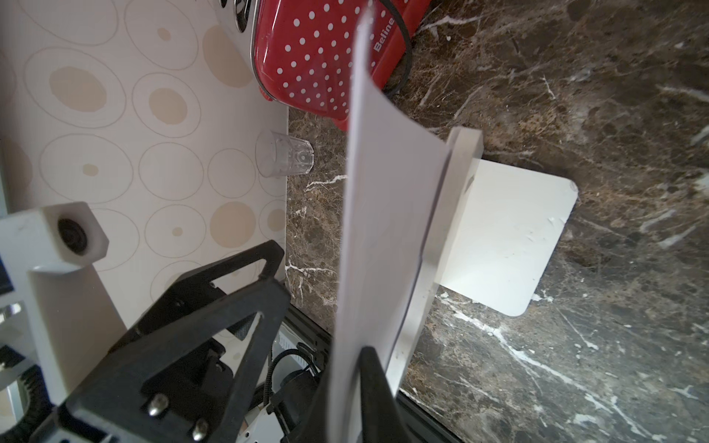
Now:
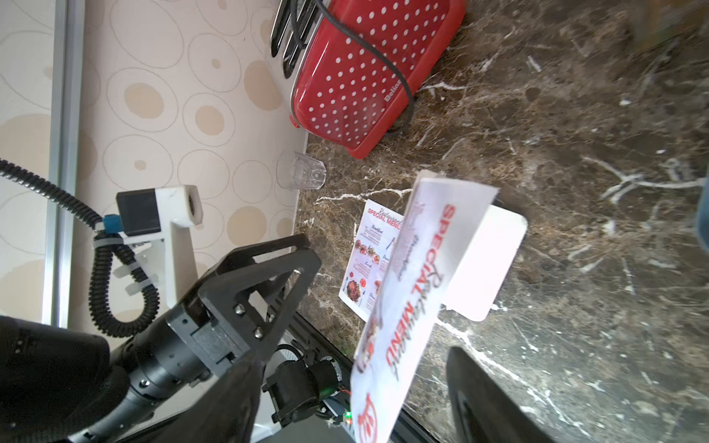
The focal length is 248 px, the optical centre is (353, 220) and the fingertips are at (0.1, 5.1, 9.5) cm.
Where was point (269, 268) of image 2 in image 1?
[205, 324]
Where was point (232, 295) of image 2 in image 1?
[137, 388]
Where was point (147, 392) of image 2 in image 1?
out of view
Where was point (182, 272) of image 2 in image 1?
[90, 332]
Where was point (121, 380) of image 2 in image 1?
out of view
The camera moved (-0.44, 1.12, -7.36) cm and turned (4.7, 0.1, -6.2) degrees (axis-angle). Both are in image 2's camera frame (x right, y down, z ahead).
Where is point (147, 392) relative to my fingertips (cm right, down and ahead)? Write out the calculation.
In image 1: out of view, so can't triangulate
Estimated depth ≈ 18.2 cm
Right of the camera ≈ -15.2 cm
Down from the camera ≈ 11.8 cm
Offset = (right, down, depth) - fingertips = (-15.2, 11.8, 18.2) - (0.1, 5.1, 9.5) = (-15.3, 6.7, 8.7) cm
Between the fingers? no
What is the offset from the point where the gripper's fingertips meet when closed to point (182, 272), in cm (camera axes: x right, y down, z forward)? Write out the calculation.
In image 1: (90, 332)
Lens distortion: small
With the camera's turn undone = (90, 332) rotated by (-4.7, -0.1, 6.2) degrees = (67, 327)
Parallax in x = 67 - 182 = -115 px
Pixels from centre = 67 - 353 = -286 px
Depth = (focal length * move right - pixels from centre * move ahead) / parallax = (248 * (-0.44) - (-286) * (-7.36)) / (-115) = (-109.12 - 2104.96) / (-115) = -2214.08 / (-115) = 19.3 cm
Right of the camera ≈ -13.3 cm
Down from the camera ≈ 3.8 cm
Offset = (right, down, depth) - fingertips = (-13.3, 3.8, 19.3) - (0.1, 5.1, 9.5) = (-13.4, -1.3, 9.8) cm
Between the fingers? no
